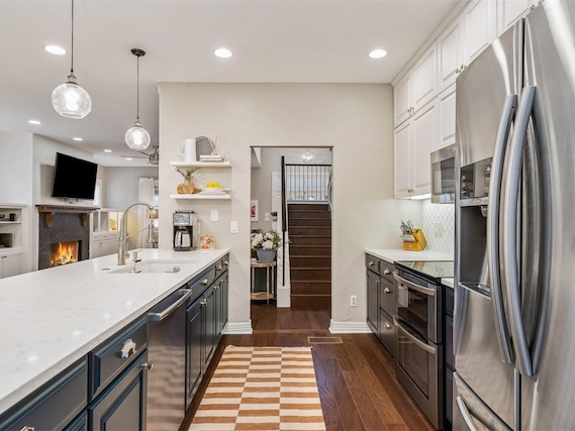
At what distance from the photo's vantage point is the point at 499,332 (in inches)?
36.9

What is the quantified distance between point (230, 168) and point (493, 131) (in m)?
3.00

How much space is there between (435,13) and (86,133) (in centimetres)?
601

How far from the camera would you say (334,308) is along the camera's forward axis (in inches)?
147

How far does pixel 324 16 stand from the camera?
2511 mm

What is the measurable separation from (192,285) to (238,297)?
1688mm

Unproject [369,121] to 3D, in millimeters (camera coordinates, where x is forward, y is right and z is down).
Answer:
(3782, 926, -1061)

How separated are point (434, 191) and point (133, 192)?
29.1 ft

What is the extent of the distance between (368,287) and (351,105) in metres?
2.04

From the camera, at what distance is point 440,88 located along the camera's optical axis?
268 cm

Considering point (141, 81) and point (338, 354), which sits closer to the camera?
point (338, 354)

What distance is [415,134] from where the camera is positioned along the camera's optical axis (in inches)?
124

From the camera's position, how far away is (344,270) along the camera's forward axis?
3.75 meters

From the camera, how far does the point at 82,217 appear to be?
7.62m

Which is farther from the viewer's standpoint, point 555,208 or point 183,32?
point 183,32

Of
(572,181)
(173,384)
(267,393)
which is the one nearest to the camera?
(572,181)

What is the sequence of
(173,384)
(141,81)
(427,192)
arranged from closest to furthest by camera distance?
(173,384), (427,192), (141,81)

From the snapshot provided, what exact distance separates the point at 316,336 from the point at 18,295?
277 centimetres

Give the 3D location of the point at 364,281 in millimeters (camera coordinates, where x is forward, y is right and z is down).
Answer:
(3756, 863, 738)

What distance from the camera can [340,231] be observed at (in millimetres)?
3768

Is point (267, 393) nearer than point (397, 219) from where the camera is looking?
Yes

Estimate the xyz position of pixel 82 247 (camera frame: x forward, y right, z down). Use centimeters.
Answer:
(755, -465, 73)

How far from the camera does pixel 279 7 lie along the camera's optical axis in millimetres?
2400
